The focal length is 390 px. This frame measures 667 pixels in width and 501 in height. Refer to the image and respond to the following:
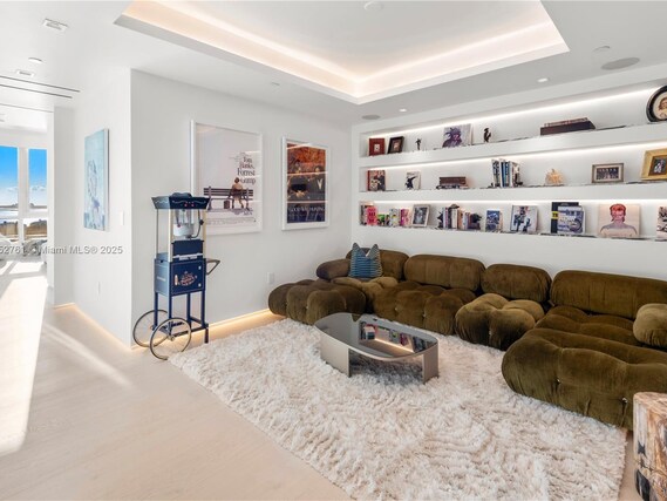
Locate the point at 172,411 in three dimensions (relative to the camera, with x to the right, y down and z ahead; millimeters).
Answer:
(-1090, 1092, 2701)

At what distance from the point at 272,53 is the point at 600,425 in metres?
4.02

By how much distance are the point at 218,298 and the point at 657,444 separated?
388 centimetres

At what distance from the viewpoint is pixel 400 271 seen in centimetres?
514

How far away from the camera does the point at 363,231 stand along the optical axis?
594 cm

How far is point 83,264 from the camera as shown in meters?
4.95

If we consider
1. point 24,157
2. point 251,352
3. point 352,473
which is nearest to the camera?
point 352,473

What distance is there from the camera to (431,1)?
292cm

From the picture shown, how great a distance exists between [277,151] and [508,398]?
3.72 meters

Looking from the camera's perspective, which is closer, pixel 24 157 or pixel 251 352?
pixel 251 352

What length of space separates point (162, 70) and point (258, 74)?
2.87ft

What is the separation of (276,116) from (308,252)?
1.83m

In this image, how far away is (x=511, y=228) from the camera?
4.47 meters

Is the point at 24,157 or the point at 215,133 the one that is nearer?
the point at 215,133

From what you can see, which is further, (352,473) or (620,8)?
(620,8)

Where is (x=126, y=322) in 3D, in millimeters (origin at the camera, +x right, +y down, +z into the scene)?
(-2014, 695, 3876)

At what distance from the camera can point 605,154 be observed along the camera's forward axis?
385 centimetres

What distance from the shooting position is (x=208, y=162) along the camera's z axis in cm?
422

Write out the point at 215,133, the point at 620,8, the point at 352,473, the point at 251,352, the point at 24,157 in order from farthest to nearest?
the point at 24,157
the point at 215,133
the point at 251,352
the point at 620,8
the point at 352,473

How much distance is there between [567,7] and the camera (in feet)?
7.94

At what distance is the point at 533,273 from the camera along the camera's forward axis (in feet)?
13.1

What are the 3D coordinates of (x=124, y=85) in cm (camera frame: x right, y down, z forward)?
(-196, -156, 375)

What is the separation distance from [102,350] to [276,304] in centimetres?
173
